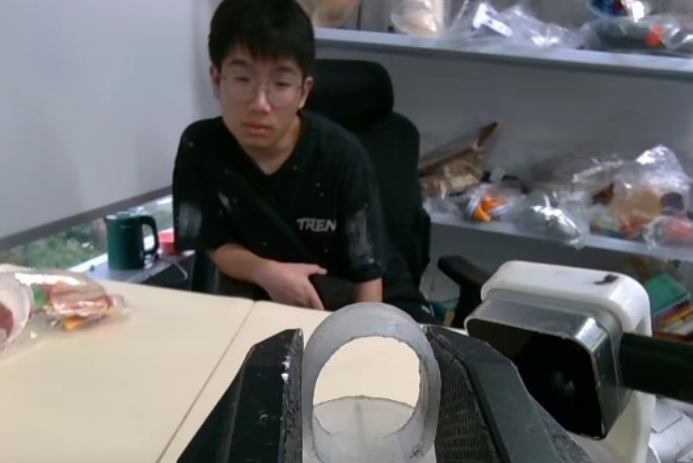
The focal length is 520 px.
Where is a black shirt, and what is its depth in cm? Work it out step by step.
Pixel: (286, 209)
Edge pixels: (174, 166), (377, 206)
Span in the image = √((377 − 174)² + (206 − 166)²) = 207 px
Real span ≈ 42.1 cm
Depth = focal length × real span / span in the image = 520 × 42.1 / 207 = 105.8 cm
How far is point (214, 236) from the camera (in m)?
1.083
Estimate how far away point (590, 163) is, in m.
1.447
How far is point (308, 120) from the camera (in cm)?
100.9
